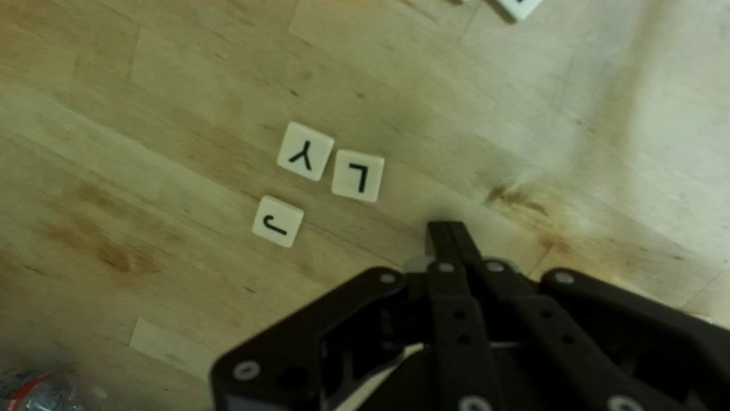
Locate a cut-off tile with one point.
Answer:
(517,7)

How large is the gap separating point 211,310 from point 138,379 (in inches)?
2.96

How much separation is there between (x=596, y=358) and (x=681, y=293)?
0.123 metres

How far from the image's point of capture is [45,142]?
182mm

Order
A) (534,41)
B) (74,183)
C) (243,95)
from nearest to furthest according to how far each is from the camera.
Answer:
(534,41), (243,95), (74,183)

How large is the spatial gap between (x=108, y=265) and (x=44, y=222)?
34mm

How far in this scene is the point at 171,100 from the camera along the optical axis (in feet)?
0.547

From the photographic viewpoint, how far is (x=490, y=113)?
6.00 inches

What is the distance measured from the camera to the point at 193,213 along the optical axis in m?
0.187

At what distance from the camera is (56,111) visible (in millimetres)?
176

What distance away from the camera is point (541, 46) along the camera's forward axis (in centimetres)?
14.1

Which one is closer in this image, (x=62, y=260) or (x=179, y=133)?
(x=179, y=133)

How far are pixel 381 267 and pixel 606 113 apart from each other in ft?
0.319

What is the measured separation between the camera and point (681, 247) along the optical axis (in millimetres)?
163

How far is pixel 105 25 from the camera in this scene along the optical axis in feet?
0.520

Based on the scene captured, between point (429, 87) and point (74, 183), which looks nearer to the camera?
point (429, 87)

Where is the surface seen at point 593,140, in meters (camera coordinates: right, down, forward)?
(0.082, -0.024, 0.151)

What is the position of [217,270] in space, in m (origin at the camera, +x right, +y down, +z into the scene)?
(-0.071, 0.030, 0.198)
